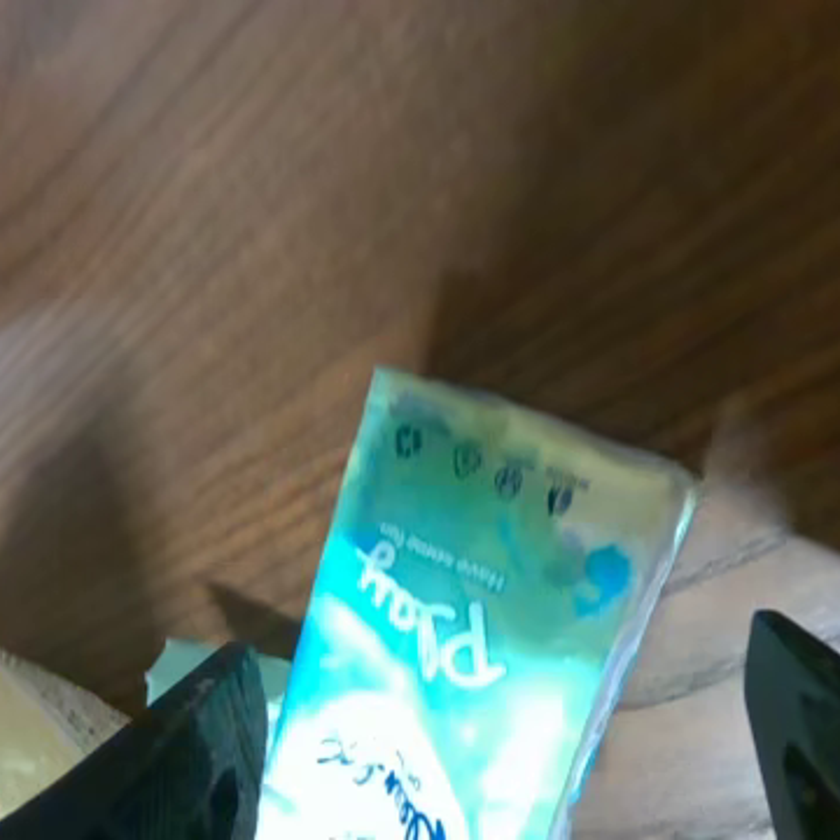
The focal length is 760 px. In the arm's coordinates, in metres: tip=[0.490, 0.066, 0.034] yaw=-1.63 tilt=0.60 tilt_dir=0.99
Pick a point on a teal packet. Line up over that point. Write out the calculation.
Teal packet: pixel (467, 631)
Spot straight below the gripper: (515, 665)
Error right in the image ≈ -0.007 m
Error up in the image ≈ 0.004 m
Image right, in the arm's axes = (cos(yaw), sin(yaw)) = (cos(-1.63), sin(-1.63)) = (-0.059, -0.998)
Image up, in the arm's axes = (-sin(yaw), cos(yaw)) = (0.998, -0.059)
Move = error right · image right + error up · image up = -0.007 · (-0.059, -0.998) + 0.004 · (0.998, -0.059) = (0.004, 0.007) m
New position = tip + move = (0.490, 0.066) + (0.004, 0.007) = (0.494, 0.073) m
Length of the move = √(0.004² + 0.007²) = 0.008 m
Already lined up (within 0.02 m)? 0.008 < 0.02, so yes
